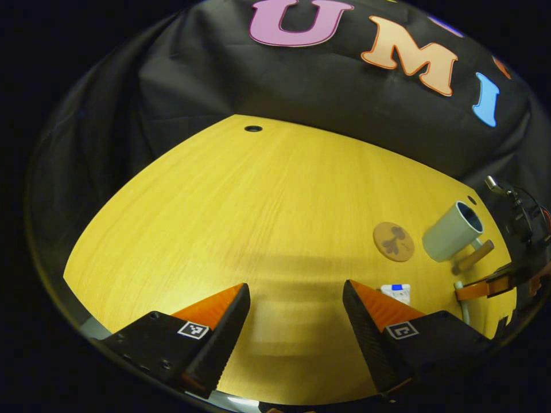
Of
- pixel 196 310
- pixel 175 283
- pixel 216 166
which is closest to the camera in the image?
pixel 196 310

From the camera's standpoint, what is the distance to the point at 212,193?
28.7 centimetres

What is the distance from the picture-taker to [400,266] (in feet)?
0.707

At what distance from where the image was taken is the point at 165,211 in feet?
0.807

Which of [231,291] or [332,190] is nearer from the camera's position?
[231,291]

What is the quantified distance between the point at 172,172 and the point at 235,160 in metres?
0.131

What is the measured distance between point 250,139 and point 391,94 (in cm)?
46.9

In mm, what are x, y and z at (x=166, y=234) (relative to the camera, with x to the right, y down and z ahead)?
(-151, 41, 220)

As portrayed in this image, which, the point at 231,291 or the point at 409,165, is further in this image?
the point at 409,165

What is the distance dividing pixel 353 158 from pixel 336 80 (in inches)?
11.87

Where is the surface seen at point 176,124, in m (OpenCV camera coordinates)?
(-0.385, -0.348, 0.560)

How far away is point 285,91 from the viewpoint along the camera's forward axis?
1.620ft

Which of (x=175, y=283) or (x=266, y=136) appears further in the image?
(x=266, y=136)

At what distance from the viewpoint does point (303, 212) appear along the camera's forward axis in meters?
0.279

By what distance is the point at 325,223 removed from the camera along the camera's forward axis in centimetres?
26.7

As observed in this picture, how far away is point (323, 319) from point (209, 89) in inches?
29.50

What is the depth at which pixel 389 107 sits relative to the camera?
0.427 m

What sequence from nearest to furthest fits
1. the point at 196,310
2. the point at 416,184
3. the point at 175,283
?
the point at 196,310 → the point at 175,283 → the point at 416,184

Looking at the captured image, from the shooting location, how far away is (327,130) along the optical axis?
0.577 metres

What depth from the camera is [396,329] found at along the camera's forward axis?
5.5 centimetres

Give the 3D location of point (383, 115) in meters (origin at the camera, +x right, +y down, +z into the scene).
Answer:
(0.339, -0.347, 0.458)

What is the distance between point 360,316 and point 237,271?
0.486 feet

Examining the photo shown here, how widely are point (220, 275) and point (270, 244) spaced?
0.077 m
